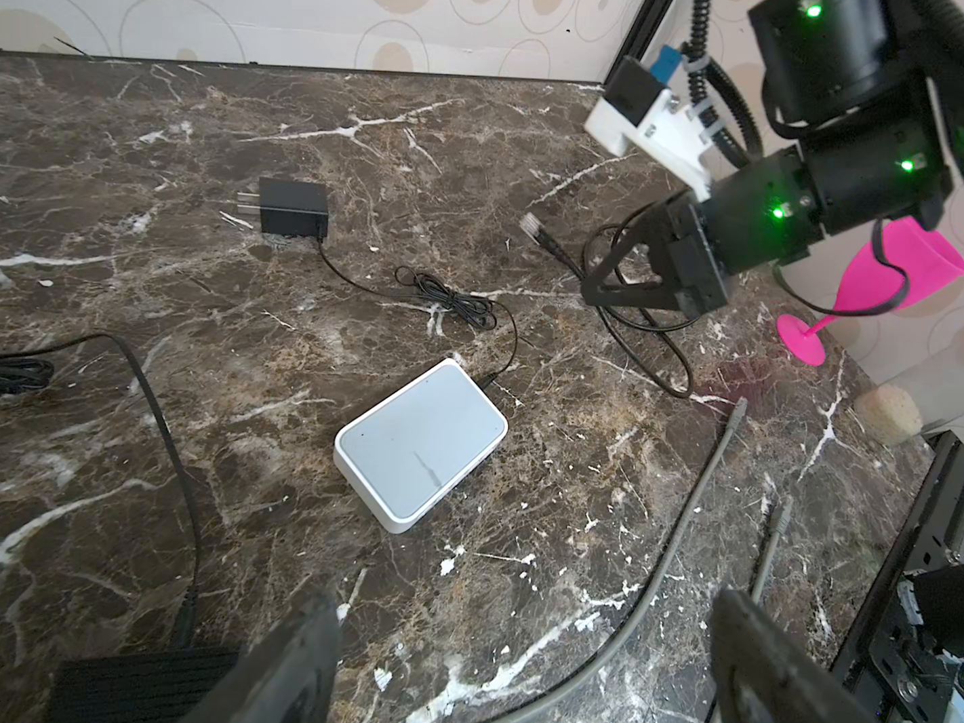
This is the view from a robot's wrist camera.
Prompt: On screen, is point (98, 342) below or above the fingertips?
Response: above

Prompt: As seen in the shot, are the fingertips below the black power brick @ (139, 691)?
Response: no

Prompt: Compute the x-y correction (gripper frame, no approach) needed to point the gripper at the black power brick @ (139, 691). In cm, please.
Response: left: 16.0 cm; down: 11.5 cm

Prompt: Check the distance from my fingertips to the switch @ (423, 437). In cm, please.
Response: ~21.8 cm

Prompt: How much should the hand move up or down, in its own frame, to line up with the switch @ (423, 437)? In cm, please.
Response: down: 9.1 cm

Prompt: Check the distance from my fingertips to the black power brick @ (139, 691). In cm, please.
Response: ~20.4 cm

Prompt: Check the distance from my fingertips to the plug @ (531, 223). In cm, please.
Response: ~44.6 cm

